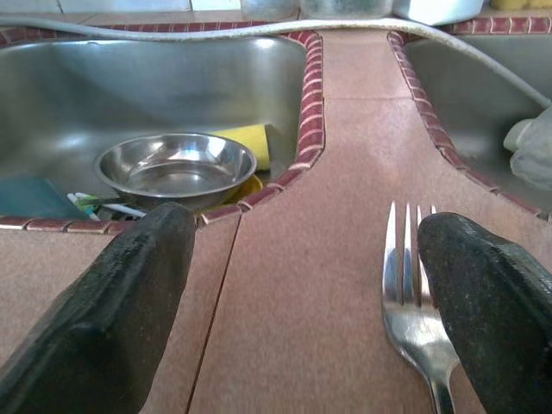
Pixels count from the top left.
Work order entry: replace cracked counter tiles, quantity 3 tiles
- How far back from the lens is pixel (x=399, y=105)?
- It's roughly 0.235 m from the lens.
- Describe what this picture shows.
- Two dark gripper fingers reach over a pinkish-brown tiled counter with a fork on it, between two metal sinks, one of which holds a shiny round bowl and other items.
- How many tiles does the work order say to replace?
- The work order says to replace 3 tiles.
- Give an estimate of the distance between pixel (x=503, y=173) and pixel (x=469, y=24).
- About 0.178 m apart.
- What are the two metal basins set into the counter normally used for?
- They are sinks, normally used for washing dishes and other things with water.
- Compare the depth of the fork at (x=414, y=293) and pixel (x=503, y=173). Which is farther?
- The farther one is pixel (x=503, y=173).
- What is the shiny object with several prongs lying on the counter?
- It is a metal fork.
